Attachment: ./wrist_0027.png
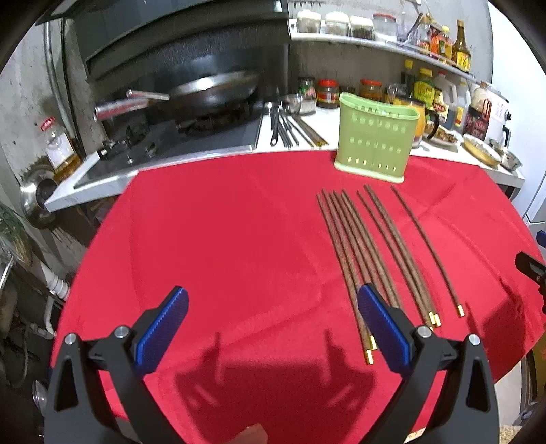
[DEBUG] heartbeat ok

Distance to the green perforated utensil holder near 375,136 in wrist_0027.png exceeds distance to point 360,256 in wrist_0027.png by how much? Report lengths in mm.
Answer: That's about 58 mm.
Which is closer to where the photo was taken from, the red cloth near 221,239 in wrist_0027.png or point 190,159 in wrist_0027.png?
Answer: Going with the red cloth near 221,239 in wrist_0027.png.
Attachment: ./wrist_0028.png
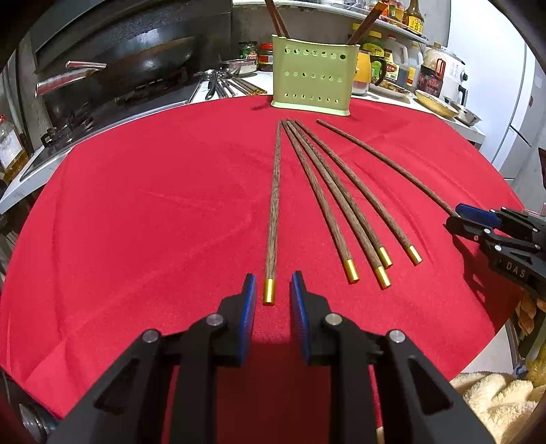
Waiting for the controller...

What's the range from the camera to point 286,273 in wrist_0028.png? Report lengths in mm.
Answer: I'd estimate 137 mm.
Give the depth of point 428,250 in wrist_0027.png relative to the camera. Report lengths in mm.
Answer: That's 233 mm.
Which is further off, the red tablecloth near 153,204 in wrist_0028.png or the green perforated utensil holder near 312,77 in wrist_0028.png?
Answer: Looks like the green perforated utensil holder.
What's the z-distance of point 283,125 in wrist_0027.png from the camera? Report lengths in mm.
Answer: It's 557 mm away.
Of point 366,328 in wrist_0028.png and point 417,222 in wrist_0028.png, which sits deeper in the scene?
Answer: It's point 417,222 in wrist_0028.png.
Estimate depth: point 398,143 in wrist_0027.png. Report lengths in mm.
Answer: 285 mm from the camera.
